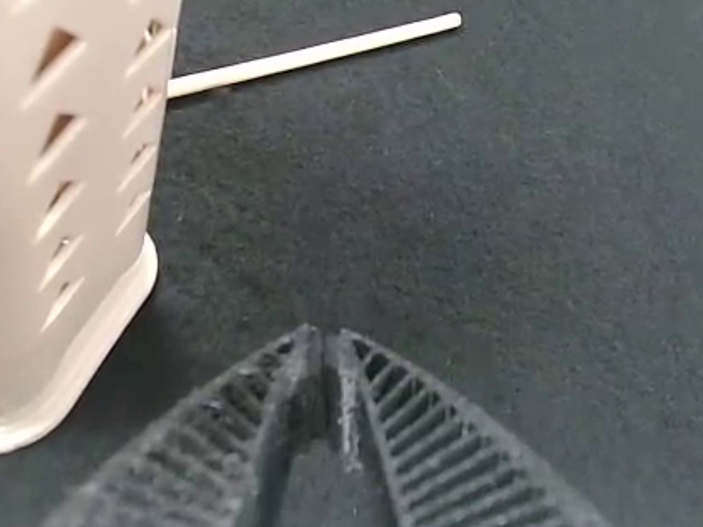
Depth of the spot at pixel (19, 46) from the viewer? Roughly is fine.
~9 centimeters.
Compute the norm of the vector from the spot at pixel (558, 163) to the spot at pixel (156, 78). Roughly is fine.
~17 centimeters.
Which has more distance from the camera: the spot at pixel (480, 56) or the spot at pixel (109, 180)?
The spot at pixel (480, 56).
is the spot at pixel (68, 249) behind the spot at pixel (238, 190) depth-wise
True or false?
False.
